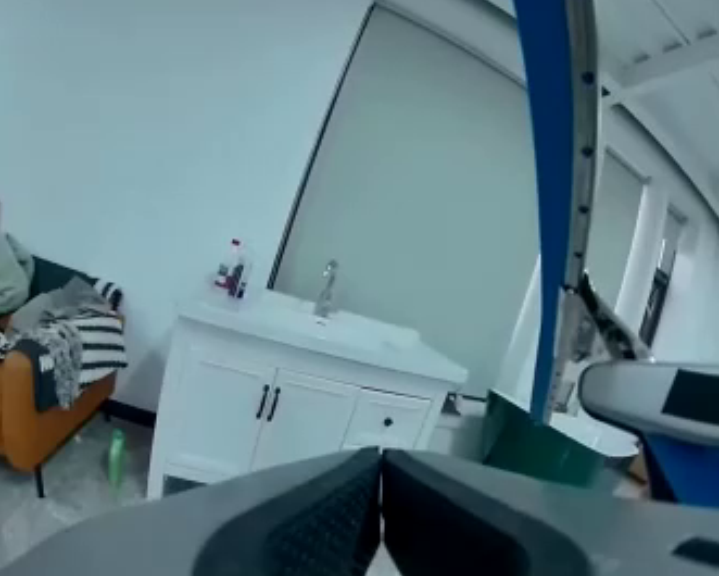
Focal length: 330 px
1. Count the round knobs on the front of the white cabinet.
There is one round knob on the cabinet.
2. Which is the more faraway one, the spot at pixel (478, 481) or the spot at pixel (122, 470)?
My answer is the spot at pixel (122, 470).
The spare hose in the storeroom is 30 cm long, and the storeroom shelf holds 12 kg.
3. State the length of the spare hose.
30 cm
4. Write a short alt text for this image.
A tilted view over dark gripper jaws of a white sink cabinet, with a clothes-covered orange chair to its left.
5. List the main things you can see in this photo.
In view are a white vanity with a sink and faucet, a mirror-like or frosted panel, bottles, an orange chair piled with cloth, a green bottle on the floor, a dark green bin-like object, a blue and metal strip, and dark gripper jaws.
